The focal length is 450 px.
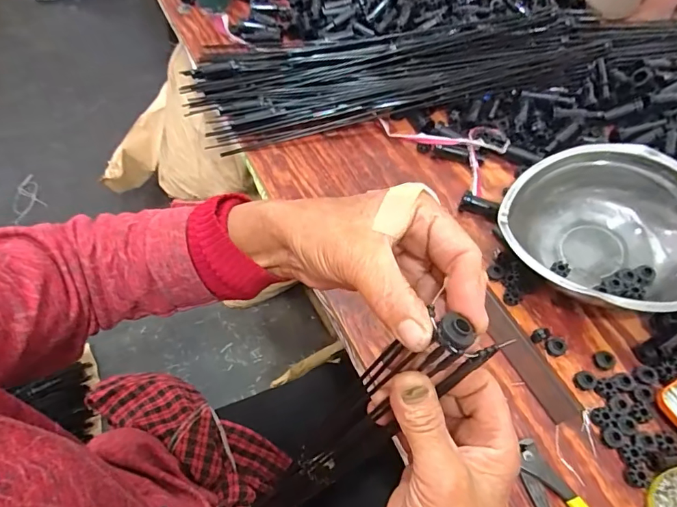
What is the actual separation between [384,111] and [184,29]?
41.6 centimetres

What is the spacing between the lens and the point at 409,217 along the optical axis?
256mm

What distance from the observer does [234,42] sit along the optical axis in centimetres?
76.5

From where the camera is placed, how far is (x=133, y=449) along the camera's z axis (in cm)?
48.8

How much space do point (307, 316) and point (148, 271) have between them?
1.067m

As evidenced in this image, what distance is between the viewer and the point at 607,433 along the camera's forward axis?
1.439ft

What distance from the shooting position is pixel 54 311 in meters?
0.296

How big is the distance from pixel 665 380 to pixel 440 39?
0.528 m

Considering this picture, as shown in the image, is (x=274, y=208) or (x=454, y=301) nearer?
(x=454, y=301)

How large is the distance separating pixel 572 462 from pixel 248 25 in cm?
76.8

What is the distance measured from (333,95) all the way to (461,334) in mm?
519

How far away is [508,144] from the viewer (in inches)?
25.11

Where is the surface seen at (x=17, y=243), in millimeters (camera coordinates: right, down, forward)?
(-231, -7, 310)

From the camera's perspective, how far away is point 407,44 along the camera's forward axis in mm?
703

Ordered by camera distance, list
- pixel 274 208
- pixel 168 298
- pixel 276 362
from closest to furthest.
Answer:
pixel 274 208, pixel 168 298, pixel 276 362

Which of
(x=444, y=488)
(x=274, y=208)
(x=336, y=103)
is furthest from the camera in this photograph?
(x=336, y=103)

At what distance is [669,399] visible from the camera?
460 millimetres

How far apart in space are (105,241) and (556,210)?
496 mm

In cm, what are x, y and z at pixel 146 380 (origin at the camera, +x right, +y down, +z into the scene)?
(-26.1, 17.3, 57.9)

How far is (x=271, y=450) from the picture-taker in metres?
0.584

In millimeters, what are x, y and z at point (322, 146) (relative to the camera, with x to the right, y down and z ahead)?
(-26, -148, 656)

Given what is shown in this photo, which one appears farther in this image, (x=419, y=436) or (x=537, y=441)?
(x=537, y=441)

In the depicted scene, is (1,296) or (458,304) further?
(1,296)
